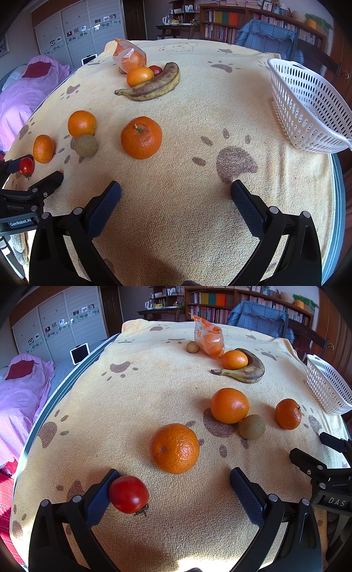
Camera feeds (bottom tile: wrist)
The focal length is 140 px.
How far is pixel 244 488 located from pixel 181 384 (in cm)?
15.1

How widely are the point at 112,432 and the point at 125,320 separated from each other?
5.581 m

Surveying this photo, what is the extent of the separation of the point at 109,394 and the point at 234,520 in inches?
8.39

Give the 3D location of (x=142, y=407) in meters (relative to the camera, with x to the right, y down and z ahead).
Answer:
(-0.039, -0.029, 0.158)

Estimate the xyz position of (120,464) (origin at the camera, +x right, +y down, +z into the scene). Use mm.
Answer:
(-51, 31, 117)

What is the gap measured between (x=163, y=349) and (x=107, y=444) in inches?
8.53

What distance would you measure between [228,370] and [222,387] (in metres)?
0.037

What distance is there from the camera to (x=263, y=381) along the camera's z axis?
19.1cm

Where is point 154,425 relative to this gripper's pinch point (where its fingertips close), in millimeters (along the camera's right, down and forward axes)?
(-22, -41, 13)

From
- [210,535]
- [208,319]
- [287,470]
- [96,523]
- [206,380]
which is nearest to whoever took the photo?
[96,523]

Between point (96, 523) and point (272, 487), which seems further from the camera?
point (272, 487)

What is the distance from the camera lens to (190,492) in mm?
102

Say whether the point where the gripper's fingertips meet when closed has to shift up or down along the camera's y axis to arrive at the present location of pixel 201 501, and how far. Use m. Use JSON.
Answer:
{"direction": "down", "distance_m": 0.022}

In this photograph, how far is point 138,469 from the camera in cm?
11.5

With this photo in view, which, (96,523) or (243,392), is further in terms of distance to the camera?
(243,392)

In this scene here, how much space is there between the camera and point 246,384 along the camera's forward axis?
0.182 m

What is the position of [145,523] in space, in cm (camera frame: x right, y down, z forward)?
(-2.4, 7.3, 8.7)

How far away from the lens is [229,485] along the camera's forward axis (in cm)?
10.4

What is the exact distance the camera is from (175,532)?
0.083 metres

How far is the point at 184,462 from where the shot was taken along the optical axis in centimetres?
9.5

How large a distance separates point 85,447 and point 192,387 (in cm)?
15.5

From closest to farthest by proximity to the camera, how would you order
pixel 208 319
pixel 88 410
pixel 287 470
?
pixel 287 470, pixel 88 410, pixel 208 319

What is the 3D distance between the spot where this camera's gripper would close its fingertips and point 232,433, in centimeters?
6.9

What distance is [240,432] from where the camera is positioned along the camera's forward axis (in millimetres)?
129

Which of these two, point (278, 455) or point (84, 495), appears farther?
point (278, 455)

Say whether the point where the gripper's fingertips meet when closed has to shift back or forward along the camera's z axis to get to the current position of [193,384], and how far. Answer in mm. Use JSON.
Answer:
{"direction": "forward", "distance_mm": 49}

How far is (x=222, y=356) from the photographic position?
195mm
